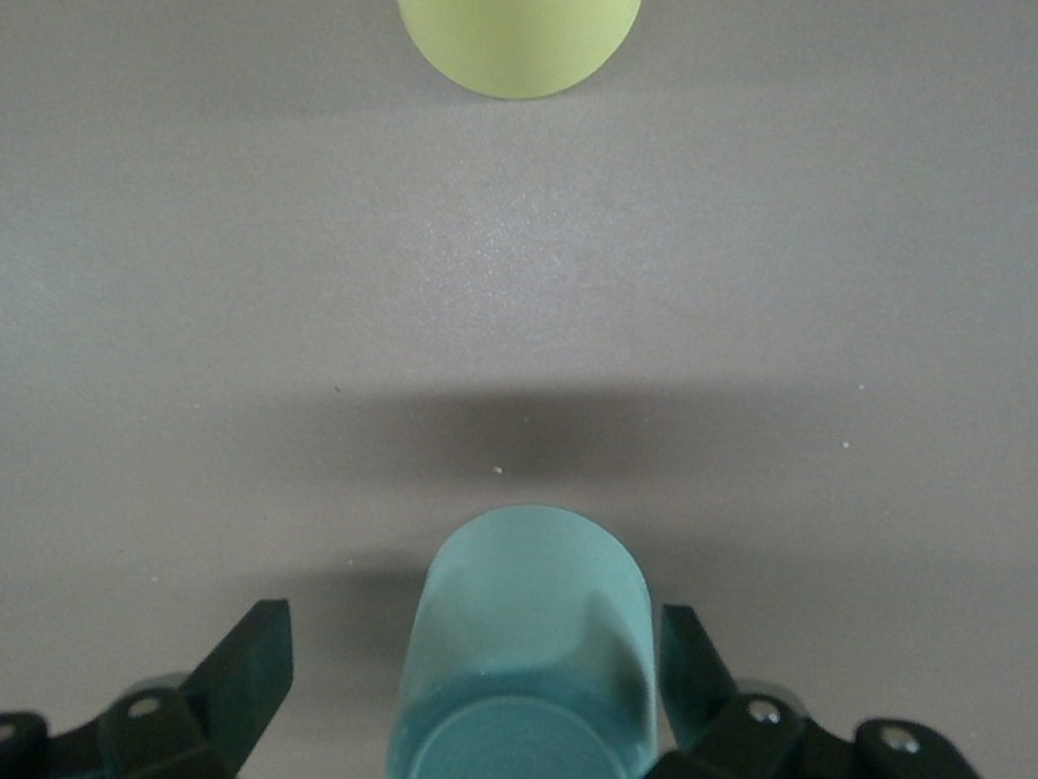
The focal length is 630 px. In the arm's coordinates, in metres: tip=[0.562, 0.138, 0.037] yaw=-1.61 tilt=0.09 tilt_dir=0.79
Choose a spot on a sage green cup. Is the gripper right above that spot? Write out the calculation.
Sage green cup: at (527, 651)
Spot straight below the gripper: (481, 620)
Offset right in the image ≈ 0.014 m
Offset up in the image ≈ 0.010 m (measured parallel to the ground, though from here the point appears below the landing spot)
Image right, in the arm's axes = (cos(yaw), sin(yaw)) = (cos(-1.61), sin(-1.61)) = (-0.039, -0.999)
Image up, in the arm's axes = (-sin(yaw), cos(yaw)) = (0.999, -0.039)
Move = offset right × image right + offset up × image up = 0.014 × (-0.039, -0.999) + 0.010 × (0.999, -0.039) = (0.009, -0.014) m
Target = tip + move = (0.562, 0.138) + (0.009, -0.014) = (0.571, 0.124) m
Length of the move = √(0.009² + (-0.014)²) = 0.017 m
Lined up (within 0.02 m)? 0.017 < 0.02, so yes
